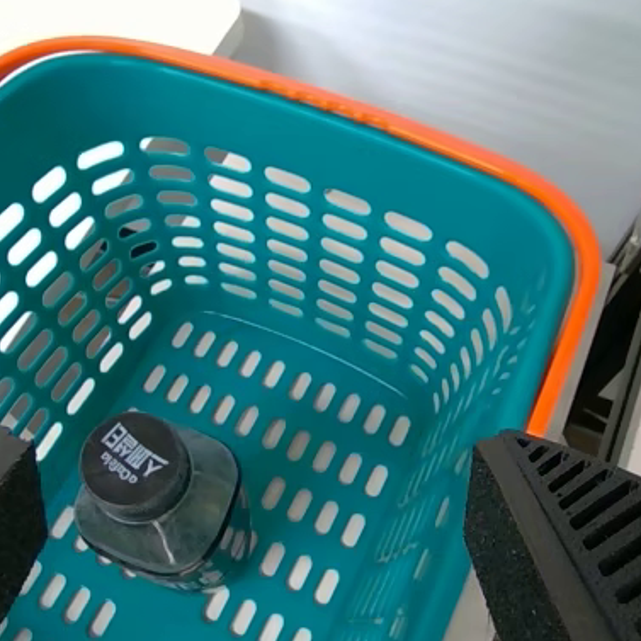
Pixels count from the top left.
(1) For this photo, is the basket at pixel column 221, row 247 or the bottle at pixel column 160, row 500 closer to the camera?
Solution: the bottle
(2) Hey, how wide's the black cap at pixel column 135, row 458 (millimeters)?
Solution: approx. 38 millimeters
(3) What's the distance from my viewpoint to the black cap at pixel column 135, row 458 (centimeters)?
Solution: approx. 24.9 centimeters
